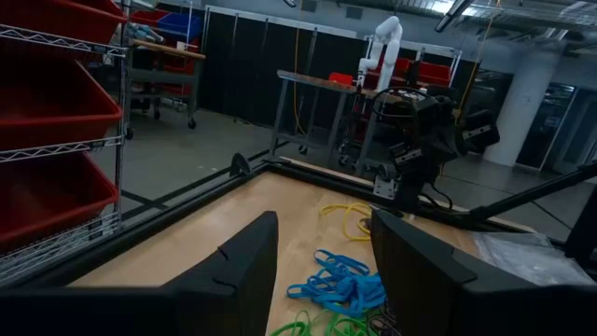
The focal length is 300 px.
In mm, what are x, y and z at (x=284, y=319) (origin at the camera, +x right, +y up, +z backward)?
(-18, -162, -328)

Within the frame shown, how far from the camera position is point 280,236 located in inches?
19.53

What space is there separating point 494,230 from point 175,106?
15.460 ft

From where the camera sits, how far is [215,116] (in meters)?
4.99

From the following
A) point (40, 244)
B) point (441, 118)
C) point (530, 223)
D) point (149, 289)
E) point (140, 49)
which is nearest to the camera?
point (149, 289)

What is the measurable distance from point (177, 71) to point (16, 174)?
300.1cm

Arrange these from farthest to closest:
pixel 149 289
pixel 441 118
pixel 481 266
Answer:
pixel 441 118 → pixel 481 266 → pixel 149 289

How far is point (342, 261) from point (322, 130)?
319.3 centimetres

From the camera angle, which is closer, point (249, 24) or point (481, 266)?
point (481, 266)

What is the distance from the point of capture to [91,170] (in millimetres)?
1213

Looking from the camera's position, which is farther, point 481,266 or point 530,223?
point 530,223

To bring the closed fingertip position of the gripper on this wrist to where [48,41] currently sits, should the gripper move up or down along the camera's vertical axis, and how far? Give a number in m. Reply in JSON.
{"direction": "up", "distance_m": 0.386}

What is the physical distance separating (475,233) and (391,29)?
2.14 metres

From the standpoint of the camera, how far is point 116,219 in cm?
129.8

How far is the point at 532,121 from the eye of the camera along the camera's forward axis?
15.308 ft

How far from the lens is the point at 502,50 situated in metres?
4.53

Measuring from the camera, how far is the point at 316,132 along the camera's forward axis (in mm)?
3573

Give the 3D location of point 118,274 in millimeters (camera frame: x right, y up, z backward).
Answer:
(-207, -118, -340)

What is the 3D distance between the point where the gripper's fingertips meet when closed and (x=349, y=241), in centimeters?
43.9

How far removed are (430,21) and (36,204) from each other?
5.12 m

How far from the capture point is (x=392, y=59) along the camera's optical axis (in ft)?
7.87

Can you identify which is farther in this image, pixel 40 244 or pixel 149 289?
pixel 40 244

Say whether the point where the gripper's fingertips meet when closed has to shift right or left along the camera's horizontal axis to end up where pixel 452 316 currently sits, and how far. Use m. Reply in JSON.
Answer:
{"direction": "right", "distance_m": 0.021}

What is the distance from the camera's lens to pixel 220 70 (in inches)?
186.20

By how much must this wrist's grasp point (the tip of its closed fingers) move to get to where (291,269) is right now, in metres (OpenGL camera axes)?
(-0.023, -0.117, -0.309)

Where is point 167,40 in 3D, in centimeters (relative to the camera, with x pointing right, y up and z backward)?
(-191.2, 187.3, -430.5)

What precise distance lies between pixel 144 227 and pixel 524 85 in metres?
5.65
